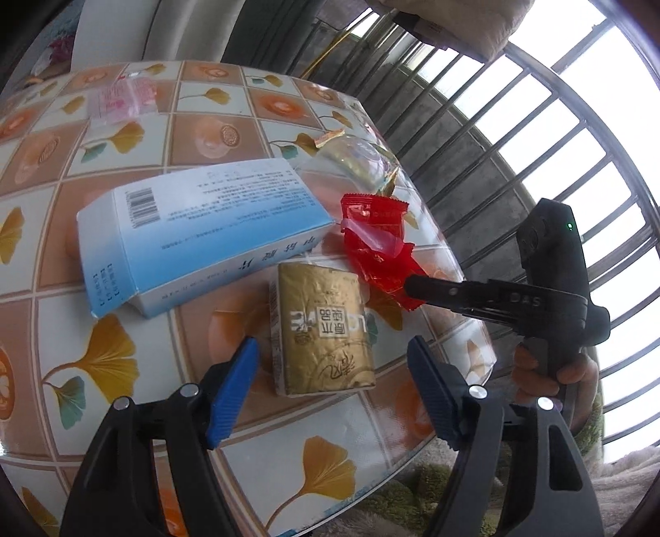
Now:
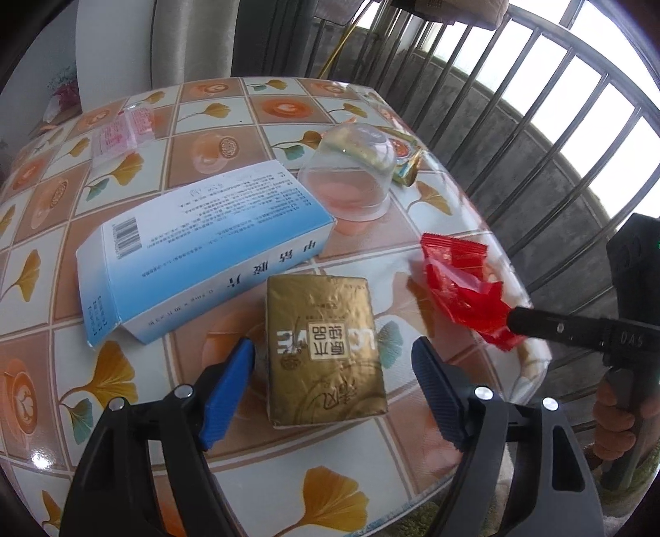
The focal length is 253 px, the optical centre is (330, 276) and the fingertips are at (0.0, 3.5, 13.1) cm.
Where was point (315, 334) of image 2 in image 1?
[322, 315]
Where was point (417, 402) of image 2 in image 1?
[394, 379]
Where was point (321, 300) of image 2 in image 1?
[326, 288]
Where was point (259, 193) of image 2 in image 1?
[271, 187]
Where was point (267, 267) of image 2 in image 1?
[273, 255]
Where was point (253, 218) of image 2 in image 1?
[268, 209]
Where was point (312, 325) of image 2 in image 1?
[320, 308]
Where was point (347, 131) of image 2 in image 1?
[345, 144]
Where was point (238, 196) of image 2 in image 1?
[253, 186]
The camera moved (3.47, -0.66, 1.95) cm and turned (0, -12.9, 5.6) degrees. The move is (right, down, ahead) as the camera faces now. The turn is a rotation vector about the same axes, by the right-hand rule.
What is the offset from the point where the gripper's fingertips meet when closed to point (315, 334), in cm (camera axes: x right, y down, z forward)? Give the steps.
In image 1: (322, 315)
Lens distortion: small
With the camera's turn undone = (322, 315) rotated by (0, 12.9, -5.6) degrees = (383, 314)
Disparity in x = 383 − 315 = 68 px
Pixels from centre = 383 − 330 = 53 px
Depth = (focal length × move right − pixels from centre × move ahead) / disparity = (253 × 3.47 − 53 × 1.95) / 68 = (877.91 − 103.35) / 68 = 774.56 / 68 = 11.4 cm
Right of the camera = (x − centre x) × depth / focal length = (315 − 330) × 11.4 / 253 = -0.7 cm
Down from the camera = (y − centre y) × depth / focal length = (334 − 276) × 11.4 / 253 = 2.6 cm
Offset = (right, down, depth) − fingertips = (-0.7, 2.6, 11.4) − (0.0, 3.5, 13.1) = (-0.7, -0.9, -1.7) cm
Between the fingers? maybe
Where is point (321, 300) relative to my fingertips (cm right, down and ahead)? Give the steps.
In image 1: (326, 288)
Lens distortion: small
With the camera's turn undone = (326, 288) rotated by (0, 12.9, -5.6) degrees = (385, 286)
Disparity in x = 385 − 321 = 64 px
Pixels from centre = 385 − 330 = 55 px
Depth = (focal length × move right − pixels from centre × move ahead) / disparity = (253 × 3.47 − 55 × 1.95) / 64 = (877.91 − 107.25) / 64 = 770.66 / 64 = 12.0 cm
Right of the camera = (x − centre x) × depth / focal length = (321 − 330) × 12.0 / 253 = -0.4 cm
Down from the camera = (y − centre y) × depth / focal length = (300 − 276) × 12.0 / 253 = 1.1 cm
Offset = (right, down, depth) − fingertips = (-0.4, 1.1, 12.0) − (0.0, 3.5, 13.1) = (-0.4, -2.4, -1.1) cm
Between the fingers? no
